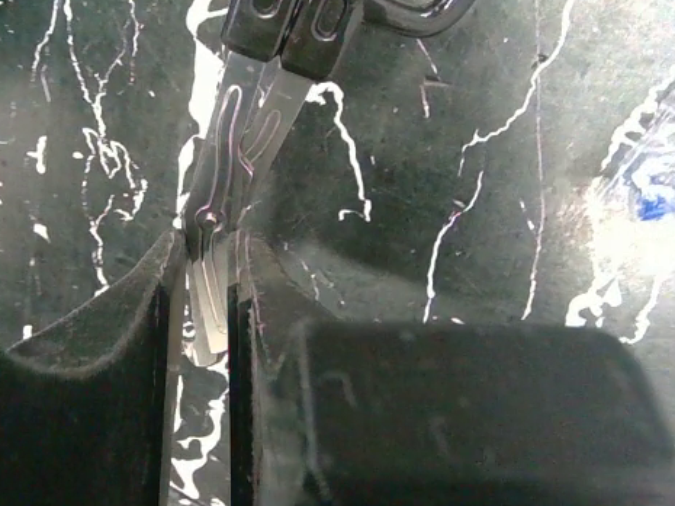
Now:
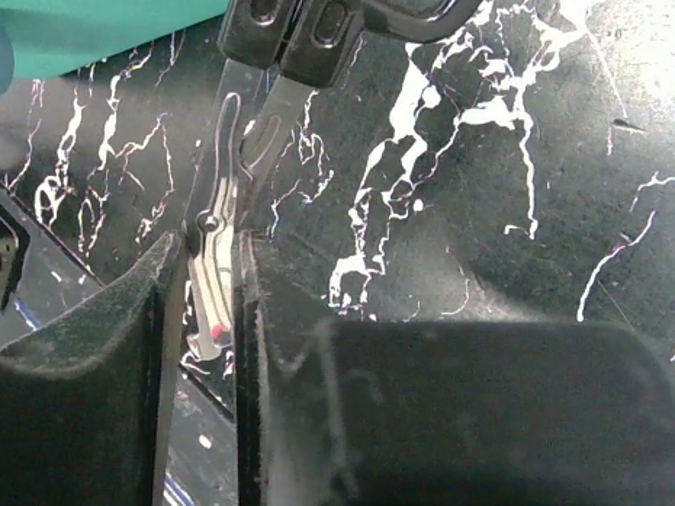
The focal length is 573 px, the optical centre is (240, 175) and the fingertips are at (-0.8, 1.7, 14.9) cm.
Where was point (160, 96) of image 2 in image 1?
out of view
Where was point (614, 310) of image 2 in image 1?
[462, 280]
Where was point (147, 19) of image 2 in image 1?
out of view
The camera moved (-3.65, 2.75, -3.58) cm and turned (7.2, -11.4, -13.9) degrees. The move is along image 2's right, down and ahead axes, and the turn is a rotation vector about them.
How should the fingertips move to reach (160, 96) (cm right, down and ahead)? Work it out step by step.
Match in image 1: out of view, so can't triangulate
Depth by eye ≈ 31.4 cm
Right of the camera = (x − centre x) × depth / focal length = (160 − 240) × 31.4 / 573 = -4.4 cm
Down from the camera = (y − centre y) × depth / focal length = (96 − 175) × 31.4 / 573 = -4.3 cm
Offset = (right, down, depth) − fingertips = (-4.4, -4.3, 31.4) − (-0.8, 1.7, 14.9) = (-3.6, -6.0, 16.5) cm
Between the fingers? no
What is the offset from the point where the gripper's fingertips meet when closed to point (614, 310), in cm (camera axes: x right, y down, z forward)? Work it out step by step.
Match in image 1: (462, 280)
Lens distortion: small
Without the rotation = (462, 280) rotated by (-7.2, 11.4, 13.9) degrees = (570, 445)
Shift in y = 445 − 310 = 135 px
Pixels from centre = 445 − 175 = 270 px
Depth = (focal length × move down − pixels from centre × move ahead) / shift = (573 × 2.75 − 270 × (-3.58)) / 135 = (1575.75 − (-966.6)) / 135 = 2542.35 / 135 = 18.8 cm
Right of the camera ≈ 12.4 cm
Down from the camera ≈ 4.5 cm
Offset = (right, down, depth) − fingertips = (12.4, 4.5, 18.8) − (-0.8, 1.7, 14.9) = (13.2, 2.8, 3.9) cm
Between the fingers? no
